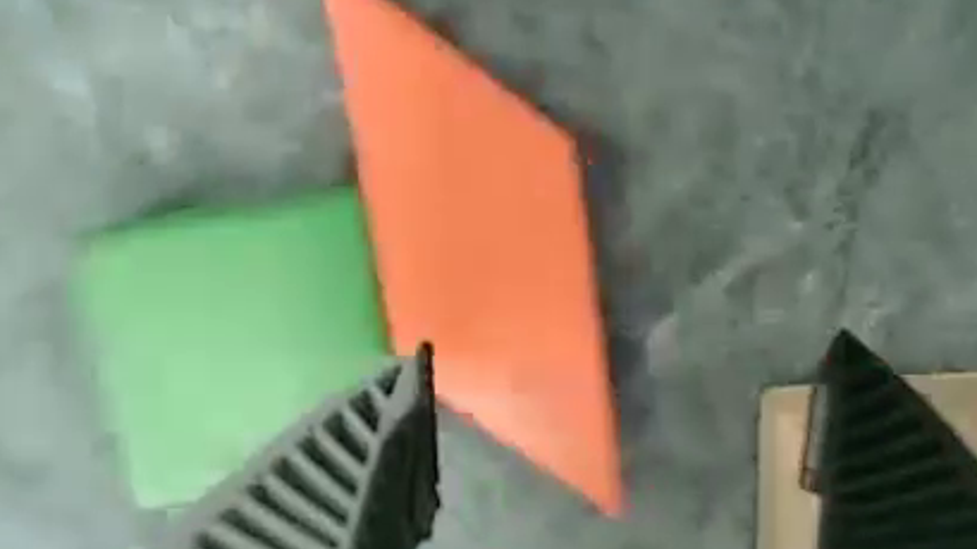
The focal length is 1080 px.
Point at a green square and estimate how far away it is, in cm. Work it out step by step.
Location: (228, 335)
Edge pixels: (96, 379), (377, 310)
Size in pixels = √((377 - 96)² + (379 - 310)²) = 289 px
Real size ≈ 3.6 cm
Distance = focal length × real size / size in pixels = 1080 × 3.6 / 289 = 13.5 cm
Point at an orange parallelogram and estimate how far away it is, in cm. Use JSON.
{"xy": [476, 227], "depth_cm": 12.8}
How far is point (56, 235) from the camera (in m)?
0.137
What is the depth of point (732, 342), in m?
0.144
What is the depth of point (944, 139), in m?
0.139
